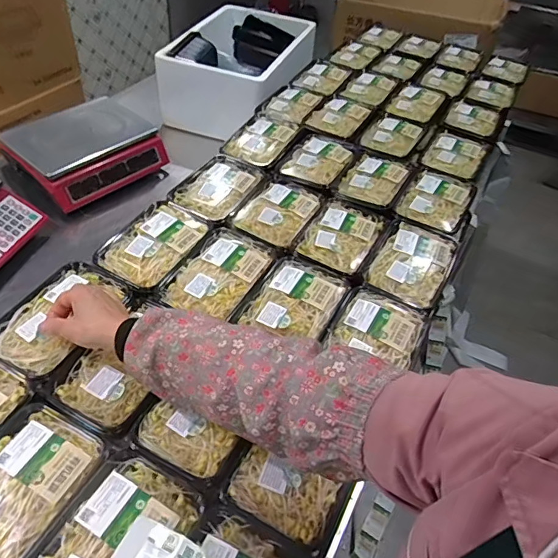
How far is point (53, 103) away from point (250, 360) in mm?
2151

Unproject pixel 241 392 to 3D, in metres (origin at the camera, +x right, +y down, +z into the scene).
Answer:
(-0.034, 0.104, 0.433)

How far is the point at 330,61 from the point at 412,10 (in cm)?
52.8

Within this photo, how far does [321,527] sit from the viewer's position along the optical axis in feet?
1.610

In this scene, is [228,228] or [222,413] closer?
[222,413]

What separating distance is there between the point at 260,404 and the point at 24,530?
276 mm

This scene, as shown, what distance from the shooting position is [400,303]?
2.319ft

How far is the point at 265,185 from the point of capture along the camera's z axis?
885mm

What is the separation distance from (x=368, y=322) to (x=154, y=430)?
1.040 feet

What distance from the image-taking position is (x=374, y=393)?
14.10 inches

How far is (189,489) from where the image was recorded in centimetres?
50.7

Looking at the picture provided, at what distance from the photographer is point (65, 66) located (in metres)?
2.111

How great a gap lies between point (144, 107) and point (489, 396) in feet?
4.350

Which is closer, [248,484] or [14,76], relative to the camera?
[248,484]

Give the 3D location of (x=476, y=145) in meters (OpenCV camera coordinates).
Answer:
(0.447, -0.302, 1.057)

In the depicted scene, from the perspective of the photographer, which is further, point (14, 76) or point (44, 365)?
point (14, 76)

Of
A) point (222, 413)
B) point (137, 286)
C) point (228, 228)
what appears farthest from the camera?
point (228, 228)

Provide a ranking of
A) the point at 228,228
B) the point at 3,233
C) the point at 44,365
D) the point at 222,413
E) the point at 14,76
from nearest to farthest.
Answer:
1. the point at 222,413
2. the point at 44,365
3. the point at 228,228
4. the point at 3,233
5. the point at 14,76

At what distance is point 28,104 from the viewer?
201.6 cm

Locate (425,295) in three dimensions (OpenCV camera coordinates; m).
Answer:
(0.226, 0.025, 0.724)

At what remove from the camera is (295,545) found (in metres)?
0.474

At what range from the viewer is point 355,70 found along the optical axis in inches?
50.55

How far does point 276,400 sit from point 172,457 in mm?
190
